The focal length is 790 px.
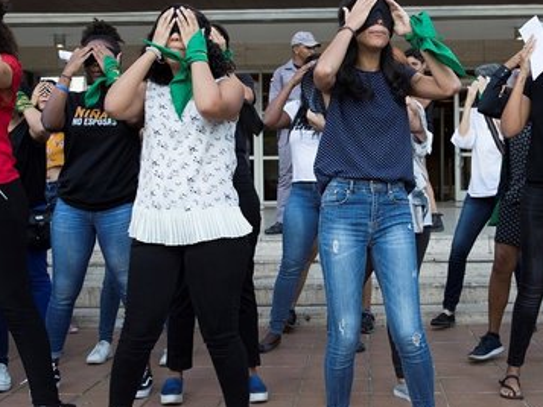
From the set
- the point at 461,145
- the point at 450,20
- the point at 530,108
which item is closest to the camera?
the point at 530,108

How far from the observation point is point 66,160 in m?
4.78

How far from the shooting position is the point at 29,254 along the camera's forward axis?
17.8 feet

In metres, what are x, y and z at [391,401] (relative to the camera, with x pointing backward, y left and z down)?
(-4.45, -0.68, 1.13)

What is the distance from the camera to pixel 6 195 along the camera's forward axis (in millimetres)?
3764

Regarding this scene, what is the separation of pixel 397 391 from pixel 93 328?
3.29m

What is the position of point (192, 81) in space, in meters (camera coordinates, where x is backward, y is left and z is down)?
(-3.49, 0.34, -0.54)

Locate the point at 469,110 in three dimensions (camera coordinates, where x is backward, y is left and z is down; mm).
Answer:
(-6459, -1644, -779)

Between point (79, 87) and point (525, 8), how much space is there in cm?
960

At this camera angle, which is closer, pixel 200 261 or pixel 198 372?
pixel 200 261

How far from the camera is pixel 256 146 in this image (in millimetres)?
15891

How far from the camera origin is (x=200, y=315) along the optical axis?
3594mm

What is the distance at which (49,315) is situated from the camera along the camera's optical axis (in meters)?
4.88

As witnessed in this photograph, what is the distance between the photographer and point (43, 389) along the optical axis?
149 inches

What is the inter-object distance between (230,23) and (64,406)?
9.90 meters

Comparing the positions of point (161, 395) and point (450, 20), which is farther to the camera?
point (450, 20)

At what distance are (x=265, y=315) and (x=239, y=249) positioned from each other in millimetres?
3493

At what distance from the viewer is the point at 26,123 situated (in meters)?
5.25

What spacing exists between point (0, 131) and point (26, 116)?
1.12 meters

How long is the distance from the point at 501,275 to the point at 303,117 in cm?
169

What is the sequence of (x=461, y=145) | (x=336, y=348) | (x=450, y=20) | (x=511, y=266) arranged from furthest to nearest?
(x=450, y=20)
(x=461, y=145)
(x=511, y=266)
(x=336, y=348)

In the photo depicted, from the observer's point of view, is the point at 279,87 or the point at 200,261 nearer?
the point at 200,261

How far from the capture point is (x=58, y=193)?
15.6 ft
